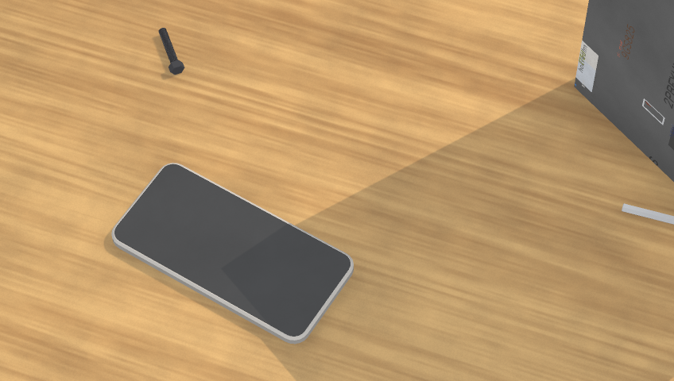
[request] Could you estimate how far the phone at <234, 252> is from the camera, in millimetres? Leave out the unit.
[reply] 1184
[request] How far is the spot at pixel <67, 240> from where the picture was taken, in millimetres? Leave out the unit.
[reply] 1200
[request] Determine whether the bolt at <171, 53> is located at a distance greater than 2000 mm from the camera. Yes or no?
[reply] No
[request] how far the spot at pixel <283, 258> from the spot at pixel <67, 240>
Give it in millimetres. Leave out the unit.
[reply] 146
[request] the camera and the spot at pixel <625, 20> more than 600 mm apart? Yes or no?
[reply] Yes
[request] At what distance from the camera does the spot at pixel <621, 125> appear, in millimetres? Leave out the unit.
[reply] 1234
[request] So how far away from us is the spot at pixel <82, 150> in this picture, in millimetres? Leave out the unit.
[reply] 1238
